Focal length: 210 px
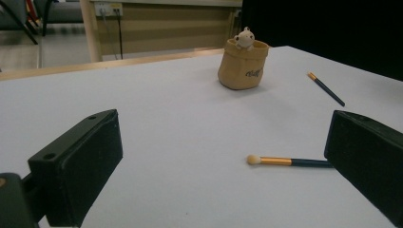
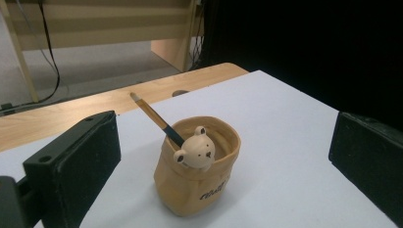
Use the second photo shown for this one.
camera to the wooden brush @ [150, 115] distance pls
Roughly 18.3 centimetres from the viewpoint.
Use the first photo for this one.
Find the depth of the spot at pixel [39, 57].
Around 227.8 centimetres.
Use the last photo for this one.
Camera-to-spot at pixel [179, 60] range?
That's 203.3 centimetres.
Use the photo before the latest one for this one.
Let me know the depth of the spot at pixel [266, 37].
153.2 centimetres.
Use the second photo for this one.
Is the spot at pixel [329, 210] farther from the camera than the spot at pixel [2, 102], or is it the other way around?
The spot at pixel [2, 102], I'd say.
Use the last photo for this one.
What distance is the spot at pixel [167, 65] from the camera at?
It's 213.8 centimetres away.
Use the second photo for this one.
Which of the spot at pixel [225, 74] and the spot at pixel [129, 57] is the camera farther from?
That's the spot at pixel [129, 57].
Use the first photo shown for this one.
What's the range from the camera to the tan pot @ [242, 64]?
That's 35.4 centimetres.
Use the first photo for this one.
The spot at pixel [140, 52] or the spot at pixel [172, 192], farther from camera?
The spot at pixel [140, 52], by depth.
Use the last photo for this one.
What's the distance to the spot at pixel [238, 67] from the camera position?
The depth is 61.7 centimetres.
